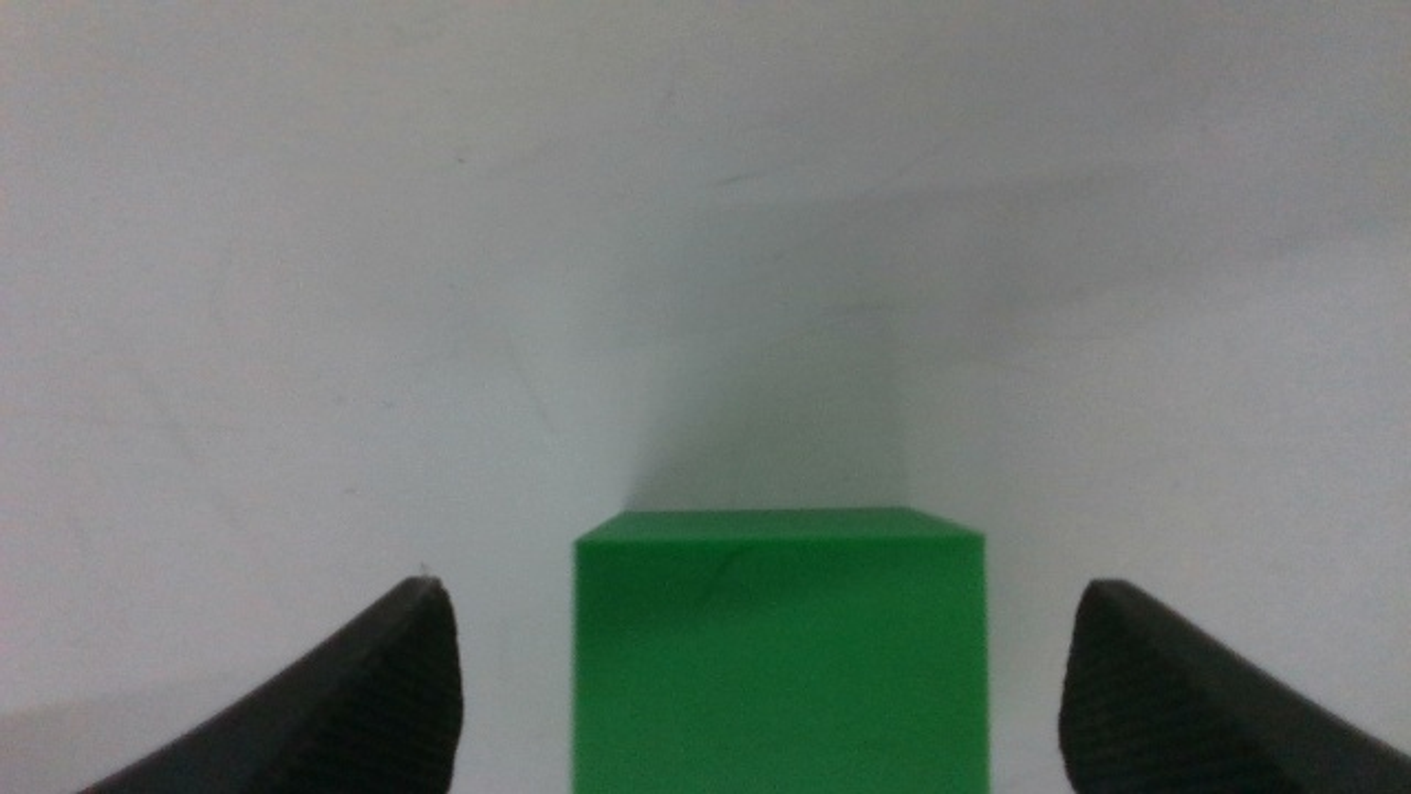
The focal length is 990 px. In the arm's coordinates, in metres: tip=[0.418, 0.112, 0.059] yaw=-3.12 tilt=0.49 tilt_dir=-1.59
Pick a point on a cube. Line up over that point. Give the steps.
Cube: pixel (774, 649)
Spot straight below the gripper: (752, 671)
Error right in the image ≈ 0.003 m
Error up in the image ≈ 0.003 m
Image right, in the arm's axes = (cos(yaw), sin(yaw)) = (cos(-3.12), sin(-3.12)) = (-1.000, -0.022)
Image up, in the arm's axes = (-sin(yaw), cos(yaw)) = (0.022, -1.000)
Move = error right × image right + error up × image up = 0.003 × (-1.000, -0.022) + 0.003 × (0.022, -1.000) = (-0.003, -0.003) m
New position = tip + move = (0.418, 0.112) + (-0.003, -0.003) = (0.415, 0.109) m
Length of the move = √((-0.003)² + (-0.003)²) = 0.004 m
Lined up before moving (within 0.02 m)? 0.004 < 0.02, so yes
